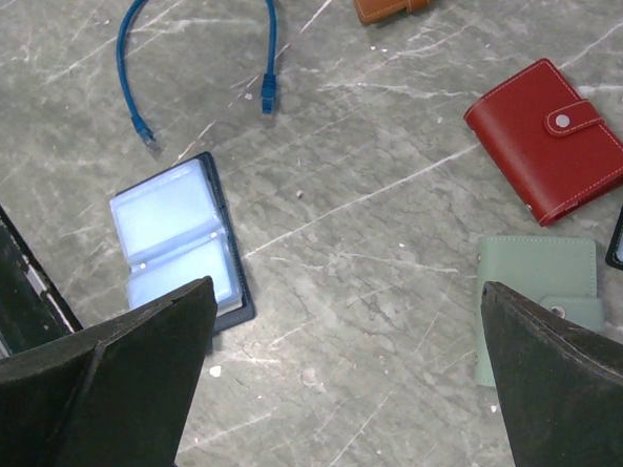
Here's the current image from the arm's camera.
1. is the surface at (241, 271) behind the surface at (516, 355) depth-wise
Yep.
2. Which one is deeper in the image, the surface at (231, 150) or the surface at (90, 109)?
surface at (90, 109)
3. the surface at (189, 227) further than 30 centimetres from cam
Yep.
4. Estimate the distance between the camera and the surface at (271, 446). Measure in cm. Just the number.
35.2
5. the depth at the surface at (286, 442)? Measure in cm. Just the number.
34.9
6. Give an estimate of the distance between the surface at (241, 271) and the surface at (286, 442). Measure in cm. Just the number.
13.9
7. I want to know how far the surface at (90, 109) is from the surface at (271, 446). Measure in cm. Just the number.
37.4
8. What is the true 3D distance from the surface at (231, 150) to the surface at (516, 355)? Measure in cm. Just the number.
35.2
